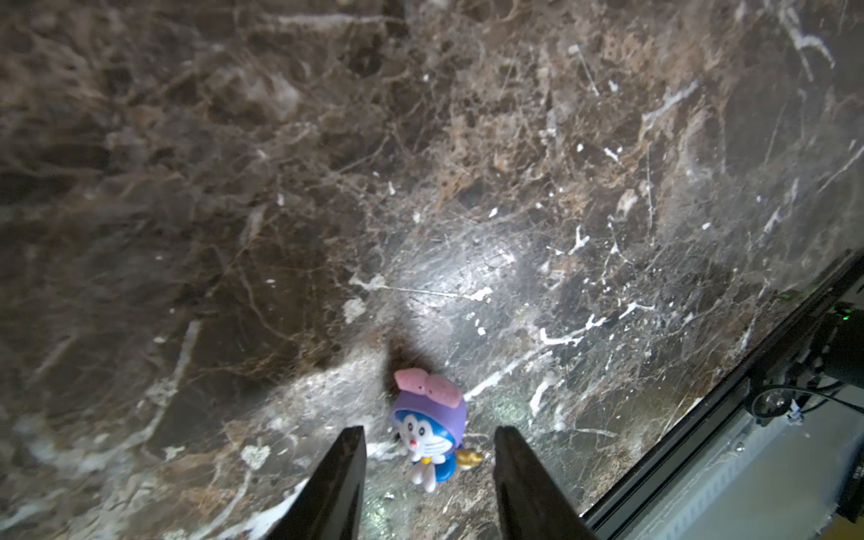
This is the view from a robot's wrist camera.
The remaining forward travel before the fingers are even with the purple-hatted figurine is 1.7 cm.
